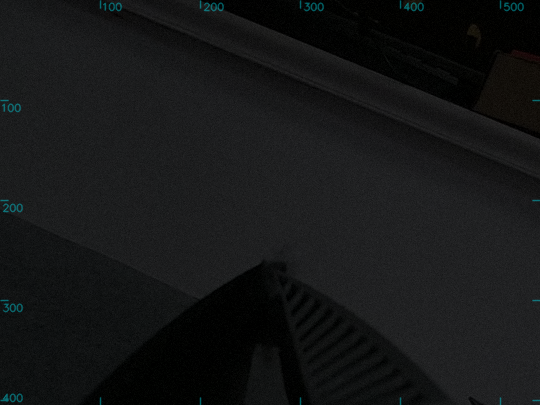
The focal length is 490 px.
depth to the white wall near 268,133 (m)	0.45
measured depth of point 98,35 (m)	0.46
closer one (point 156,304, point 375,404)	point 375,404
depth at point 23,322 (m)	0.36
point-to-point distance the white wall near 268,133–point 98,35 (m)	0.18
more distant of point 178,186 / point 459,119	point 178,186
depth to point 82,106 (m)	0.48
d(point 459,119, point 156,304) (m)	0.31
